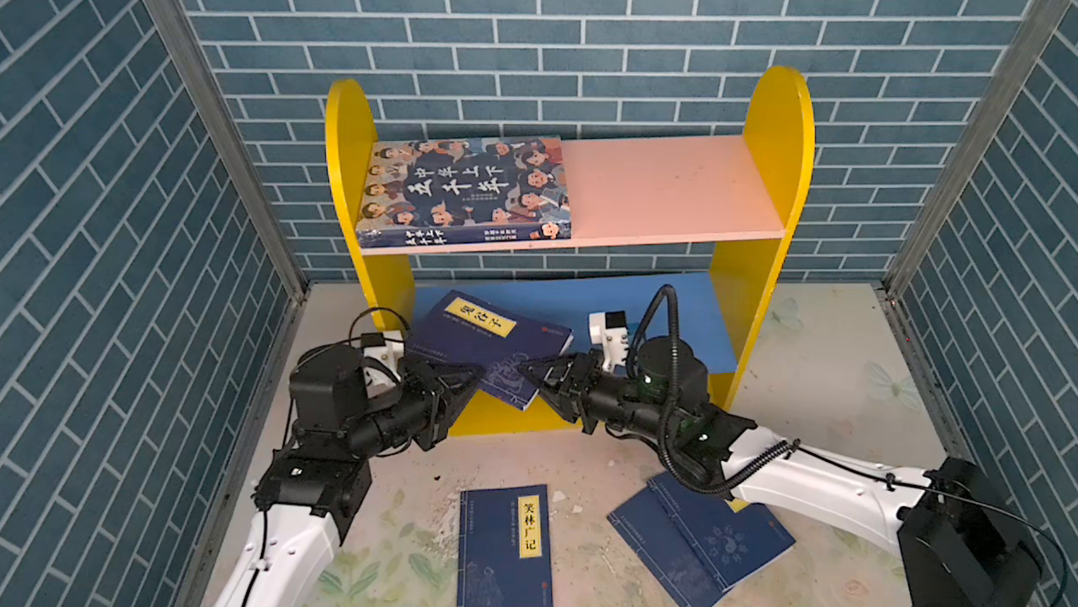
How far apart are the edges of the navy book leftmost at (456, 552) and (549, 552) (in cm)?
13.2
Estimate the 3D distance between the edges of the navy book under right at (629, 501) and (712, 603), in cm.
18.0
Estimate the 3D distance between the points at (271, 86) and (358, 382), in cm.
63.1
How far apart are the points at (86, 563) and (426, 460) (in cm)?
43.1
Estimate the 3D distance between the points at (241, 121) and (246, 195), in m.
0.128
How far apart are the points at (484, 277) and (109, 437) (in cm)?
68.9
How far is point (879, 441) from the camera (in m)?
1.029
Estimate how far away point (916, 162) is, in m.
1.075
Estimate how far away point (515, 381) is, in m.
0.757
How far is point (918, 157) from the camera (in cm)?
107.3
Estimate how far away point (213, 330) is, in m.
1.009
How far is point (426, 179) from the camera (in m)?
0.750
